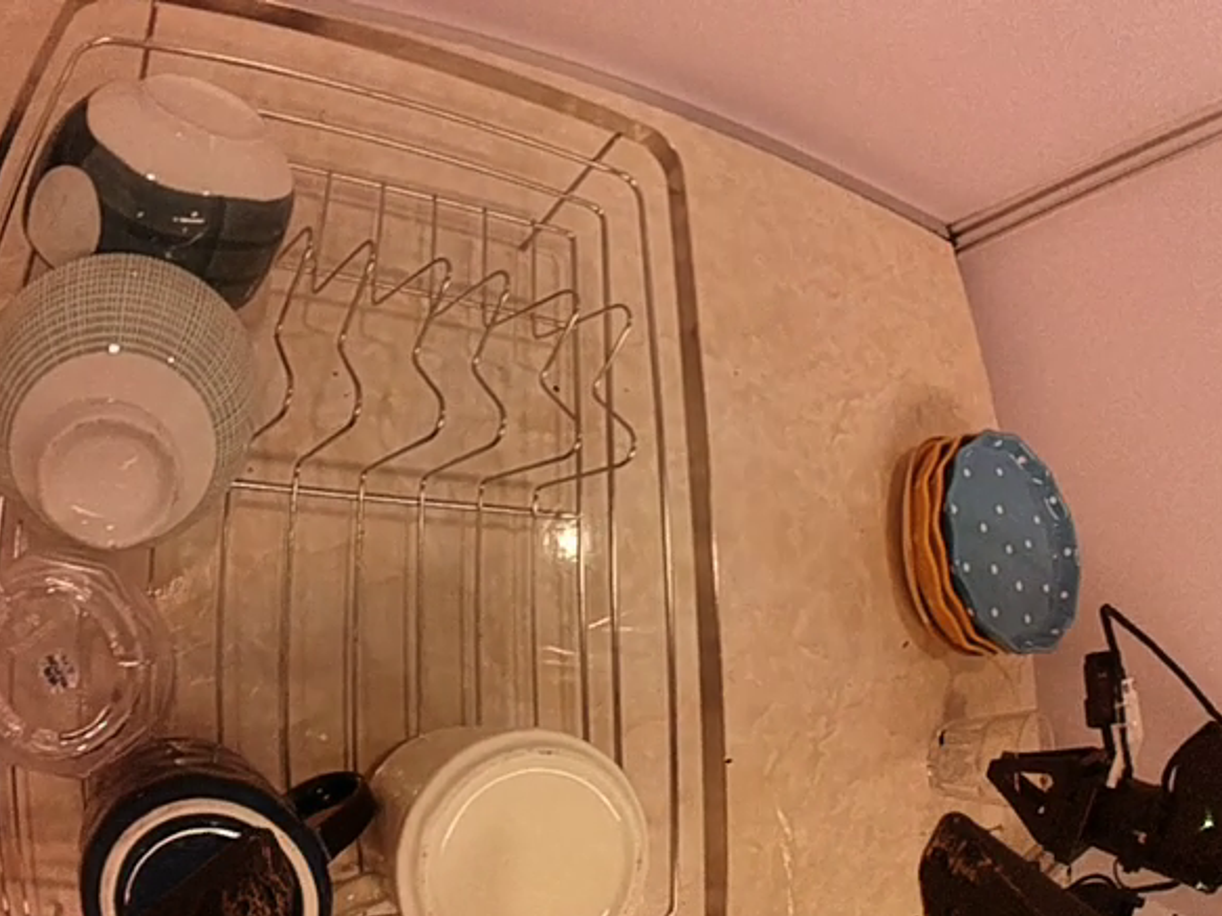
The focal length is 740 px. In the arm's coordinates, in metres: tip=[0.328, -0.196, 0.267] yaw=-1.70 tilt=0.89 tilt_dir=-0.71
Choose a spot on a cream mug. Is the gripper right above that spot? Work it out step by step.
Cream mug: at (506, 833)
Going straight down, the gripper lands at: (280, 745)
Error right in the image ≈ 0.058 m
Error up in the image ≈ -0.023 m
Image right, in the arm's axes = (cos(yaw), sin(yaw)) = (cos(-1.70), sin(-1.70)) = (-0.129, -0.992)
Image up, in the arm's axes = (-sin(yaw), cos(yaw)) = (0.992, -0.129)
Move = error right × image right + error up × image up = 0.058 × (-0.129, -0.992) + (-0.023) × (0.992, -0.129) = (-0.030, -0.055) m
Goal = tip + move = (0.328, -0.196) + (-0.030, -0.055) = (0.298, -0.251) m
Distance to move = √((-0.030)² + (-0.055)²) = 0.063 m
Lined up (within 0.02 m)? 0.063 ≥ 0.02, so no
